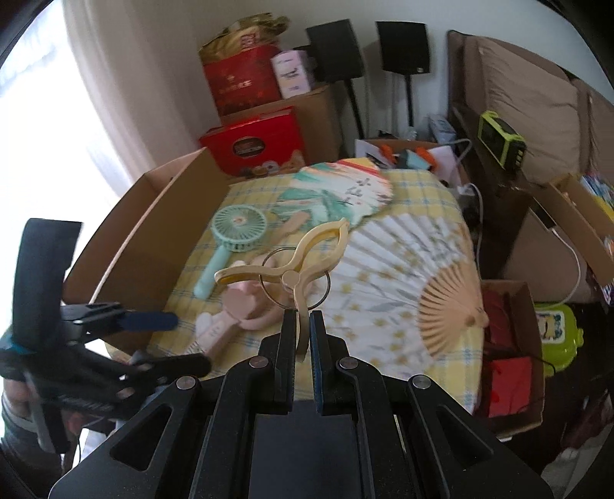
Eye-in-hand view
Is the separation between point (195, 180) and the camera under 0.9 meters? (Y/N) Y
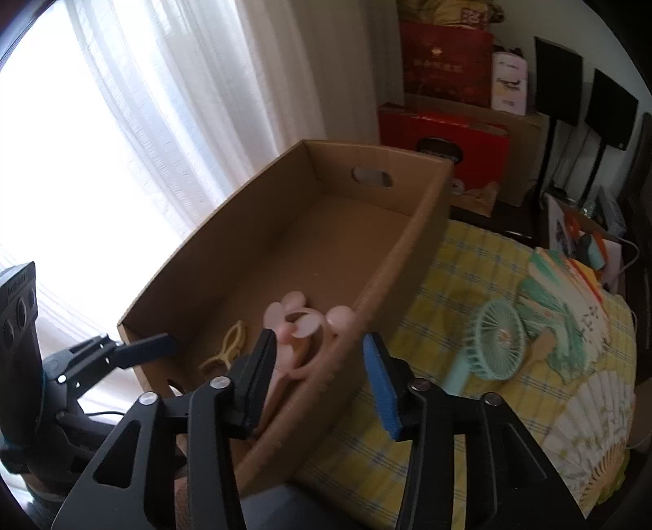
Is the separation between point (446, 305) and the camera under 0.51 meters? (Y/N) Y
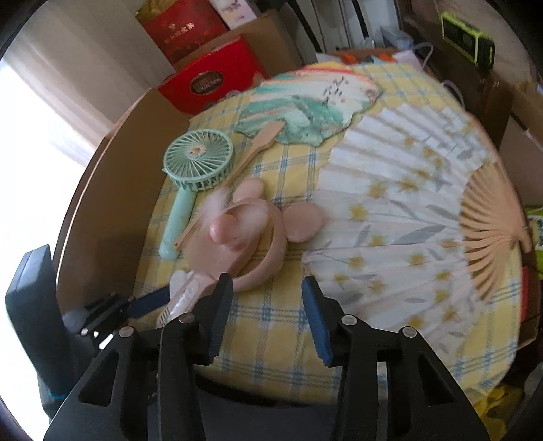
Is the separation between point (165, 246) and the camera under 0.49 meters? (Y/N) Y
